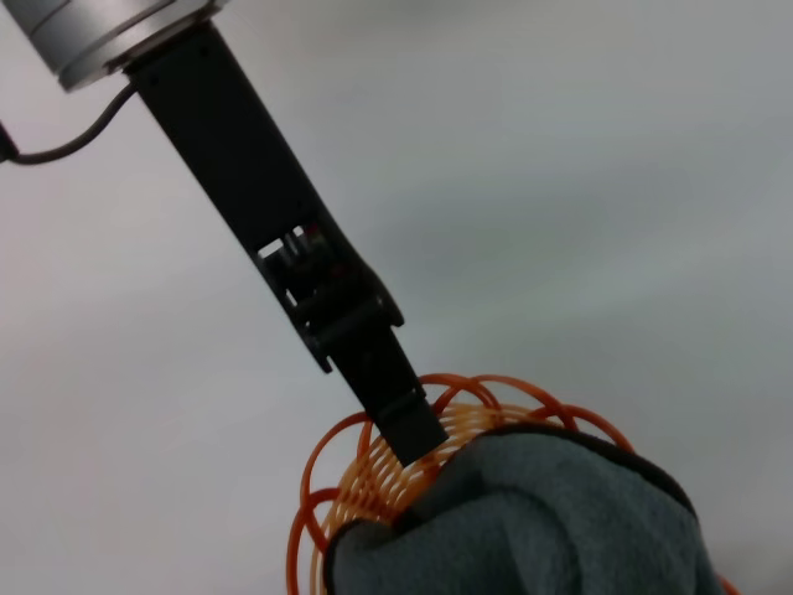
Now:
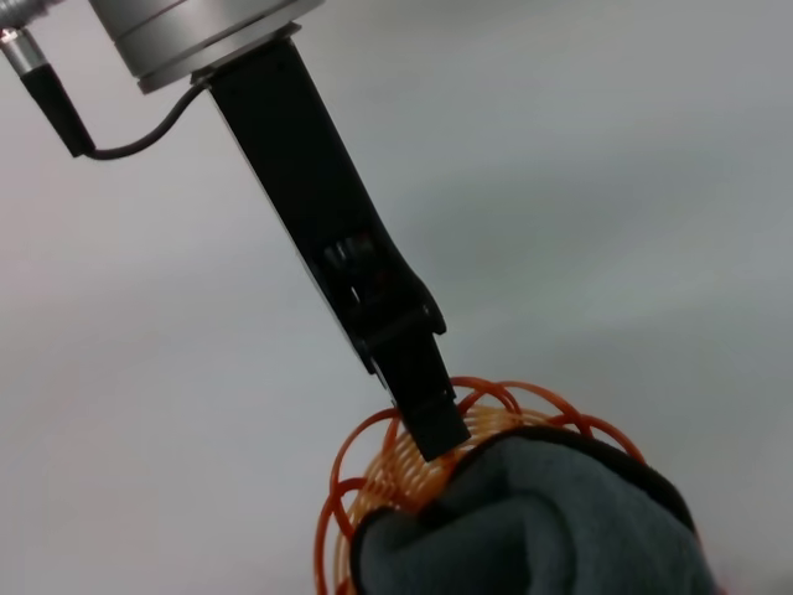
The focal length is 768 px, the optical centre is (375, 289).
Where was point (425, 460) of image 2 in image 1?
[403, 465]
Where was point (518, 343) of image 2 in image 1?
[502, 347]
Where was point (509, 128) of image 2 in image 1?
[479, 128]
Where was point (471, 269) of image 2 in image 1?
[449, 274]
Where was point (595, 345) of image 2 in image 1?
[581, 343]
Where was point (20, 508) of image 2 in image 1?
out of view
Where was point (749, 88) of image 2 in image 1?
[719, 72]
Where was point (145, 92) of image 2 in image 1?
[67, 90]
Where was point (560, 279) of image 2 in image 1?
[541, 278]
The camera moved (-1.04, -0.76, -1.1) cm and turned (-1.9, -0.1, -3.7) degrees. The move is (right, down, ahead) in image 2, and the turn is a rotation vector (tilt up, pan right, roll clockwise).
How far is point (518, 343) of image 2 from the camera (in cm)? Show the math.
Same point in image 1: (502, 347)
Lens distortion: small
Corrected for the turn = (502, 347) rotated by (1.9, 0.1, 3.7) degrees = (500, 330)
Shift in x = 500 - 518 = -18 px
Pixels from centre = 500 - 375 = 125 px
Depth = (focal length * move right - pixels from centre * move ahead) / shift = (768 * (-1.04) - 125 * (-1.1)) / (-18) = (-798.72 - (-137.5)) / (-18) = -661.22 / (-18) = 36.7 cm
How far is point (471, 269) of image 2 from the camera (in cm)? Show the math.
Same point in image 1: (449, 274)
Lens distortion: small
Corrected for the turn = (449, 274) rotated by (1.9, 0.1, 3.7) degrees = (452, 253)
Shift in x = 452 - 471 = -19 px
Pixels from centre = 452 - 375 = 77 px
Depth = (focal length * move right - pixels from centre * move ahead) / shift = (768 * (-1.04) - 77 * (-1.1)) / (-19) = (-798.72 - (-84.7)) / (-19) = -714.02 / (-19) = 37.6 cm
